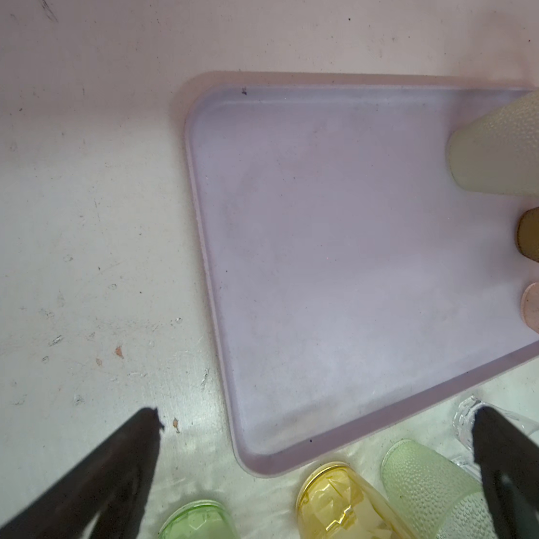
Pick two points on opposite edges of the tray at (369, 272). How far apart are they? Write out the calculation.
Physical size ≈ 27.3 cm
Edge pixels: (353, 86), (405, 416)
Size in pixels = √((405 − 353)² + (416 − 86)²) = 334 px
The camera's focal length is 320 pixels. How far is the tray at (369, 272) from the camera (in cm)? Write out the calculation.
Depth = focal length × physical size ÷ size in pixels = 320 × 27.3 ÷ 334 = 26.2 cm
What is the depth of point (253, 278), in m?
0.24
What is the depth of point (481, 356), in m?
0.34
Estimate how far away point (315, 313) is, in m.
0.26
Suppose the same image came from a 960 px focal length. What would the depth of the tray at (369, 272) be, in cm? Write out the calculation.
Depth = focal length × physical size ÷ size in pixels = 960 × 27.3 ÷ 334 = 78.5 cm
